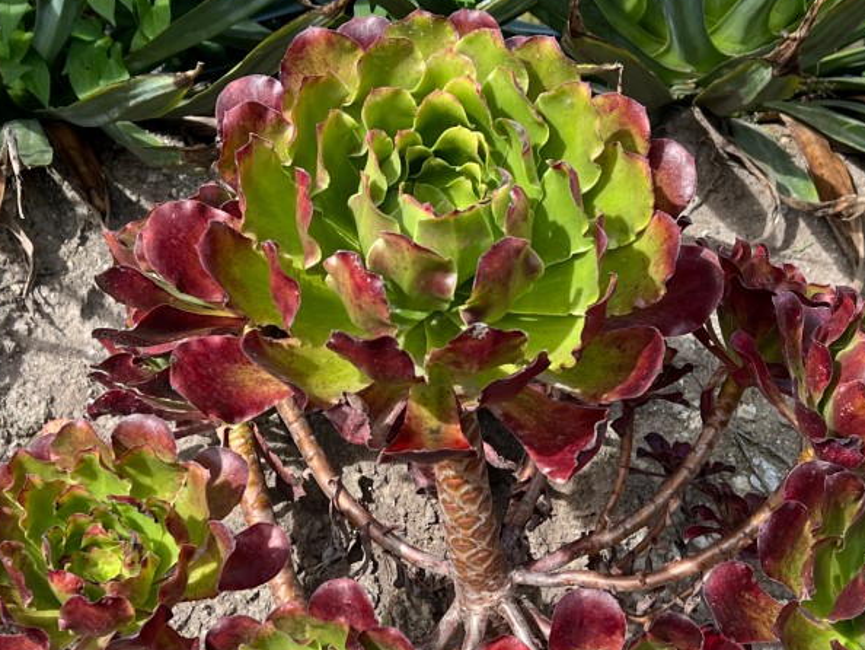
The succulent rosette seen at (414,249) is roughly 205mm across.
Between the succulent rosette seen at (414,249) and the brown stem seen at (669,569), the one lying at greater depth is the brown stem.
